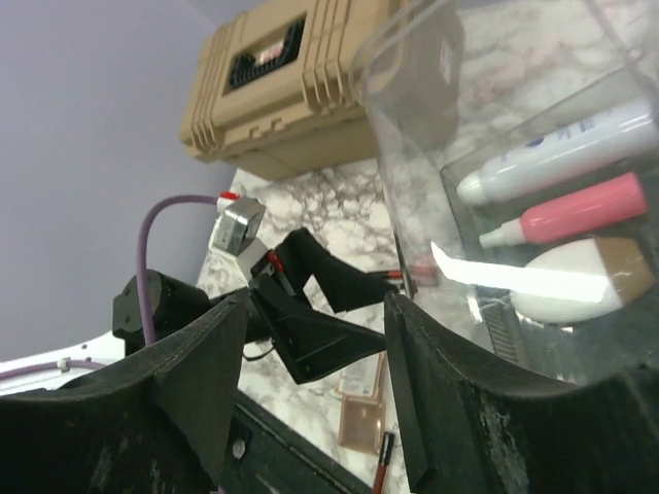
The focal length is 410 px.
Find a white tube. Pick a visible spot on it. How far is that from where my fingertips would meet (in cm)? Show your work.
Where the fingertips would meet: pixel (316, 303), depth: about 14.9 cm
White tube: pixel (623, 131), depth: about 30.3 cm
Forward = object depth - fingertip depth = 30.3 - 14.9 = 15.4 cm
Right of the fingertips: about 22.7 cm
Down from the fingertips: about -11.0 cm
Distance = sqrt(forward^2 + right^2 + down^2) = sqrt(15.4^2 + 22.7^2 + (-11.0)^2) = 29.6 cm
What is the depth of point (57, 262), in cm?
76.8
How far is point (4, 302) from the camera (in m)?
0.720
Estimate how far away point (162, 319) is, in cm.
33.4
